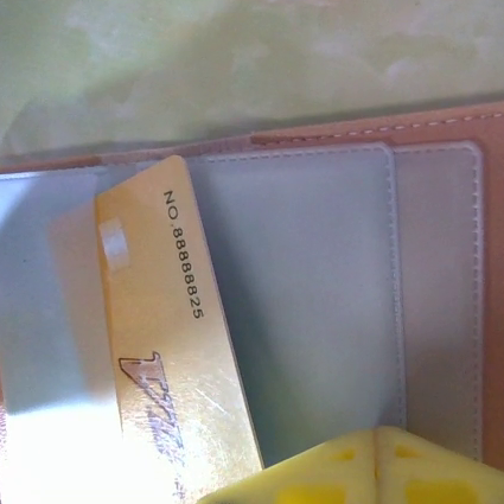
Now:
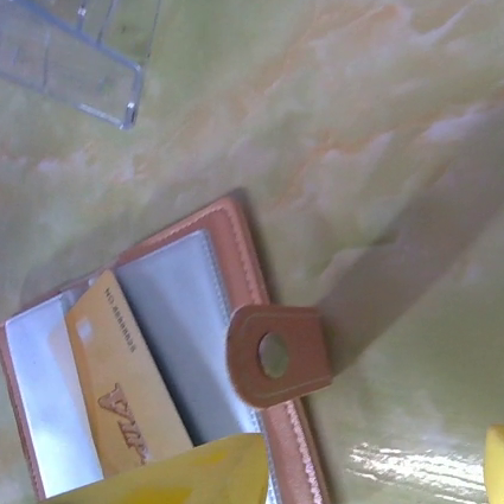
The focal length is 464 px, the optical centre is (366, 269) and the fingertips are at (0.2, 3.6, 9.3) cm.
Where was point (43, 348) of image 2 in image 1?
[39, 243]
